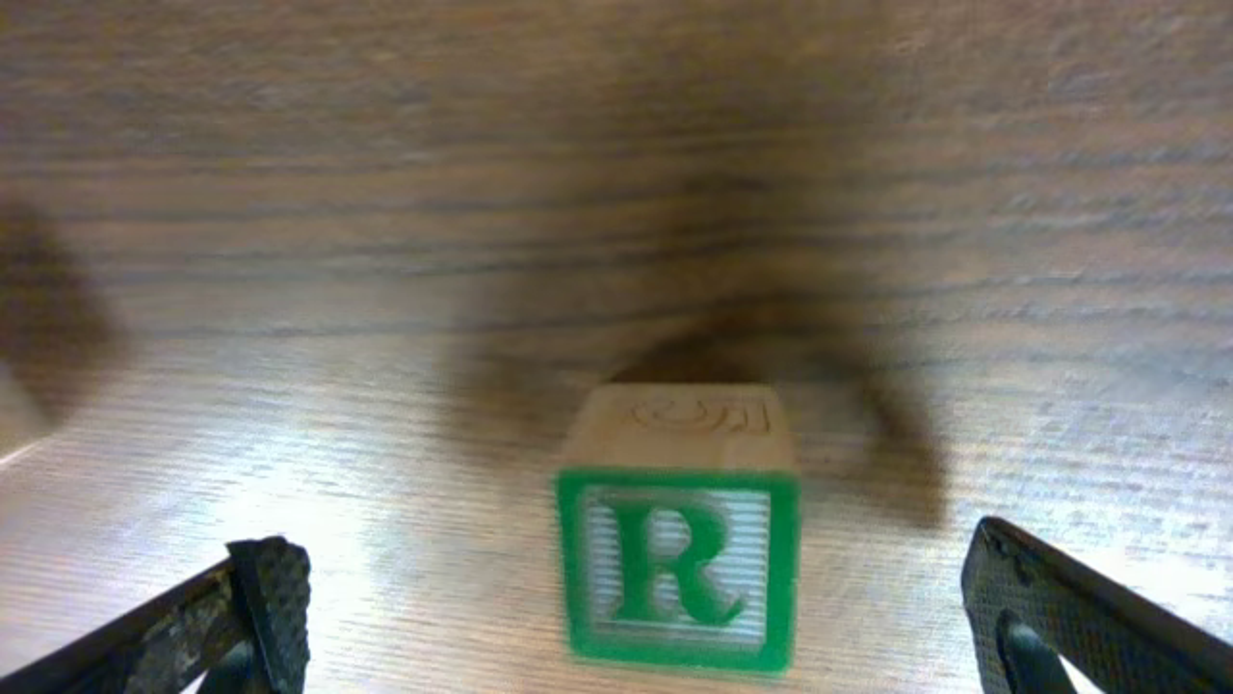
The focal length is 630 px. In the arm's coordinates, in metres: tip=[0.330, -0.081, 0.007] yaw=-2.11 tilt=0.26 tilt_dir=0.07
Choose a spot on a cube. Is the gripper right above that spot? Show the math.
Cube: at (679, 484)
Spot straight below the gripper: (612, 569)
Offset right in the image ≈ 0.010 m
Offset up in the image ≈ 0.021 m
Image right, in the arm's axes = (cos(yaw), sin(yaw)) = (cos(-2.11), sin(-2.11)) = (-0.513, -0.858)
Image up, in the arm's axes = (-sin(yaw), cos(yaw)) = (0.858, -0.513)
Move = offset right · image right + offset up · image up = 0.010 · (-0.513, -0.858) + 0.021 · (0.858, -0.513) = (0.013, -0.019) m
Target = tip + move = (0.330, -0.081) + (0.013, -0.019) = (0.343, -0.100) m
Length of the move = √(0.013² + (-0.019)²) = 0.023 m
Lined up (within 0.02 m)? 0.023 ≥ 0.02, so no
